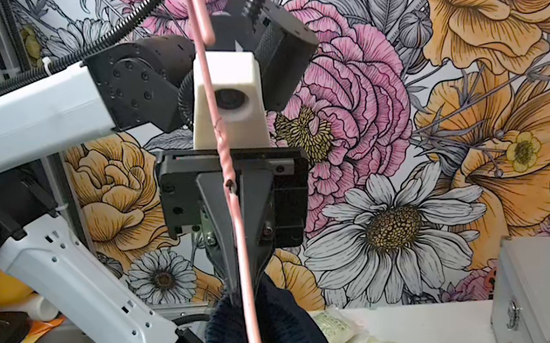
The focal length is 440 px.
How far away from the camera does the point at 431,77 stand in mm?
686

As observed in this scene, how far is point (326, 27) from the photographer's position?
68.6 centimetres

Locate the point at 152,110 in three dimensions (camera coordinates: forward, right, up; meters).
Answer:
(0.380, -0.093, 0.042)

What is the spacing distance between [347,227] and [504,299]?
0.961ft

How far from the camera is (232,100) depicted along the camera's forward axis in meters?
0.261

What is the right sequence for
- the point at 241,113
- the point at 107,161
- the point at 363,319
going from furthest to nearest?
the point at 107,161 > the point at 363,319 > the point at 241,113

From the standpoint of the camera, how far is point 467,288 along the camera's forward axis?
0.788 m

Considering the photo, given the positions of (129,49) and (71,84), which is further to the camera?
(71,84)

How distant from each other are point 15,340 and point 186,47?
0.669 m

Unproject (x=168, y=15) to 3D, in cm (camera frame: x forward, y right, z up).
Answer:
(71.4, -14.8, 20.7)

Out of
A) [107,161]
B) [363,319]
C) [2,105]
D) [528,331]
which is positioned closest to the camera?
[2,105]

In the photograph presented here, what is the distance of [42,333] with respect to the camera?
833 millimetres

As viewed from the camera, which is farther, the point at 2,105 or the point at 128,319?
the point at 128,319

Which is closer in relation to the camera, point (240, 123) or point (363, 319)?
point (240, 123)

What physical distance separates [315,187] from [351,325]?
23.2 centimetres

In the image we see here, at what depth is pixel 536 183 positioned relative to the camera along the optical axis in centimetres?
71.3

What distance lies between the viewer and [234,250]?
26.1cm

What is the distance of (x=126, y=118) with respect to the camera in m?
0.393

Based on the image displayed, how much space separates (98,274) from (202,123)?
0.964 feet

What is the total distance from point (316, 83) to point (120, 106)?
0.383 m

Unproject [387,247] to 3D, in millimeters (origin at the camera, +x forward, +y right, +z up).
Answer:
(784, 212, -134)

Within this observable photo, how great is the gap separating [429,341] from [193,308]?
0.449 meters

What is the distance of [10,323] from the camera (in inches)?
31.82
